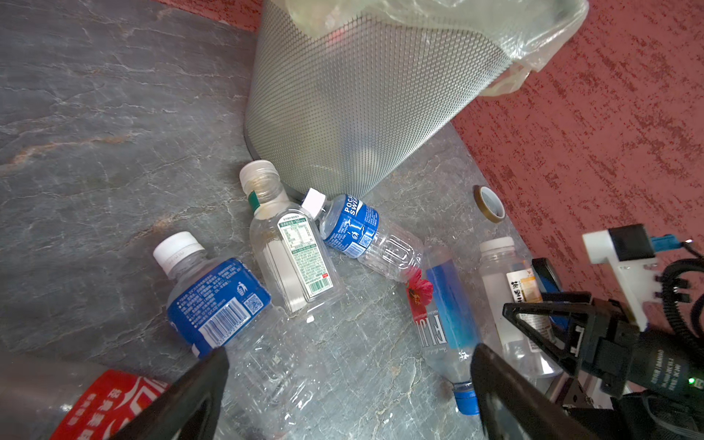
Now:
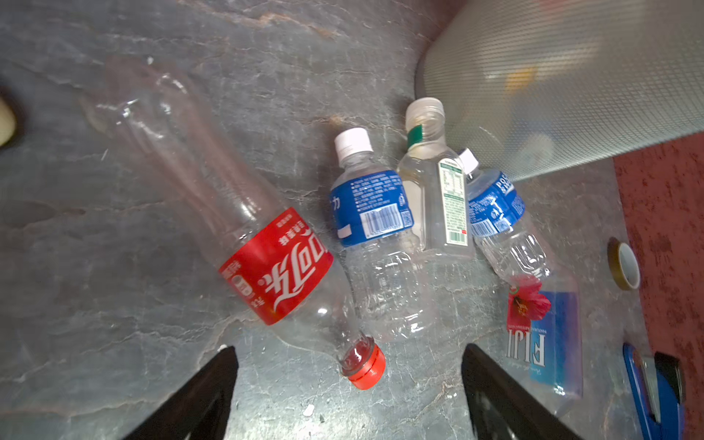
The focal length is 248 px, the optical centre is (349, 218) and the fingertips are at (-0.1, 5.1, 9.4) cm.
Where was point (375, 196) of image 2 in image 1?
[207, 303]
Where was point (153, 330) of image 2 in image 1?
out of view
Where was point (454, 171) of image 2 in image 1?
[297, 223]
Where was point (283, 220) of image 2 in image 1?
[80, 409]
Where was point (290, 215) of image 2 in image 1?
[92, 395]
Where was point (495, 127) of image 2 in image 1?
[325, 160]
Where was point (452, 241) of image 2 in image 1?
[315, 291]
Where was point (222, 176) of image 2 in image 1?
out of view
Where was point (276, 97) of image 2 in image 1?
[67, 239]
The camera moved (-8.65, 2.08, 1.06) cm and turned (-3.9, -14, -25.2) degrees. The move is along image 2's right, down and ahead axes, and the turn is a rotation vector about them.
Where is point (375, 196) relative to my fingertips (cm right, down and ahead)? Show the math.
Match in image 1: (207, 303)
Lens distortion: small
Corrected for the turn = (207, 303) rotated by (3.9, 14, 25.2) degrees = (263, 229)
Parallax in x = 263 - 375 = -112 px
Pixels from centre = 263 - 349 = -86 px
Depth = (focal length · move right - pixels from centre · move ahead) / parallax = (248 · (-8.65) - (-86) · 1.06) / (-112) = (-2145.2 - (-91.16)) / (-112) = -2054.04 / (-112) = 18.3 cm
Right of the camera = (x - centre x) · depth / focal length = (375 - 349) · 18.3 / 248 = 1.9 cm
Down from the camera = (y - centre y) · depth / focal length = (196 - 218) · 18.3 / 248 = -1.6 cm
Offset = (right, down, depth) - fingertips = (1.9, -1.6, 18.3) - (-0.1, 5.1, 9.4) = (2.0, -6.7, 8.9) cm
Would the fingertips close on that exact spot? no
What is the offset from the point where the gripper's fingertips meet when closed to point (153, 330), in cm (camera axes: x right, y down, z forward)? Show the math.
Match in image 1: out of view, so can't triangulate
Estimated depth ≈ 16.0 cm
Right of the camera ≈ -12.7 cm
Down from the camera ≈ 6.8 cm
Offset = (right, down, depth) - fingertips = (-12.7, 6.8, 16.0) - (-0.1, 5.1, 9.4) = (-12.6, 1.7, 6.6) cm
Would the fingertips close on that exact spot? no
